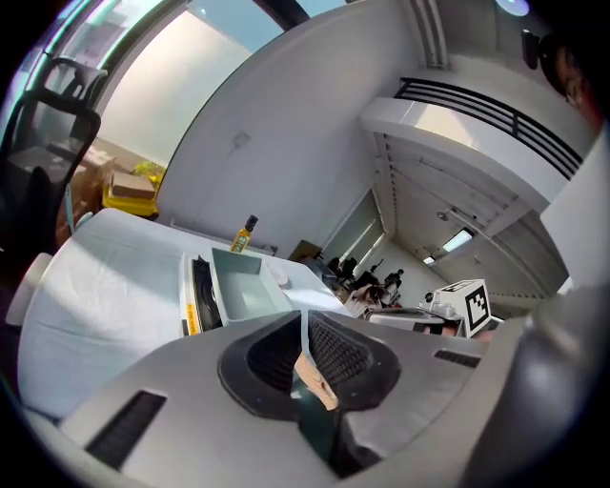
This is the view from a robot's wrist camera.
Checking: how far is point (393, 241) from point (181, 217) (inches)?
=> ~201.0 in
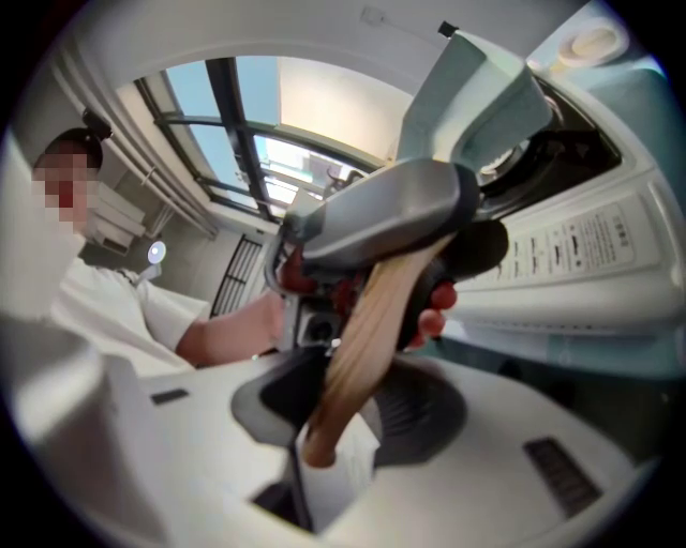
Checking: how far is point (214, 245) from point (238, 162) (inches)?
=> ~142.7 in
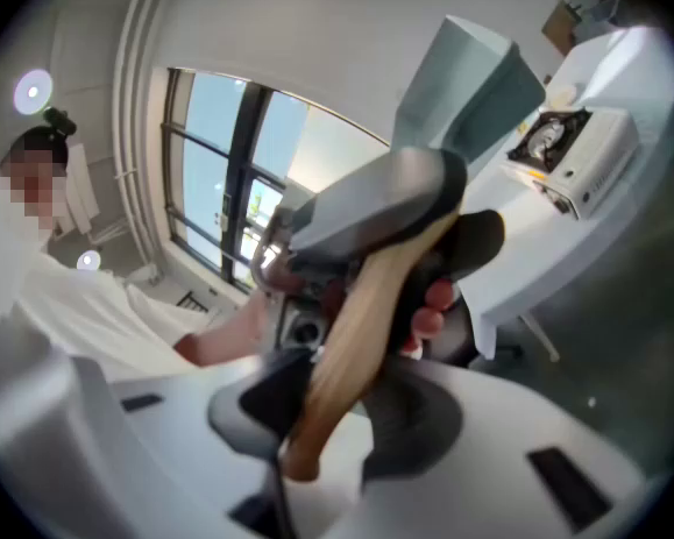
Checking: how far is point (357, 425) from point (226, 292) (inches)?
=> ~129.5 in
